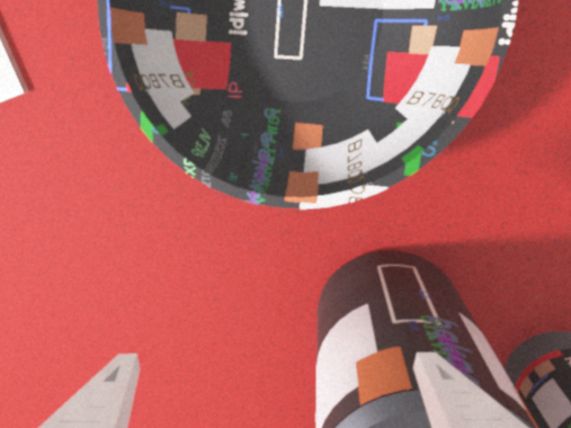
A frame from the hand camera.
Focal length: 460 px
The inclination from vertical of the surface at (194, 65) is 50°.
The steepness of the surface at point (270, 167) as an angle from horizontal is 62°.
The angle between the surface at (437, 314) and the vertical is 0°.
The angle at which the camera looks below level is 70°.
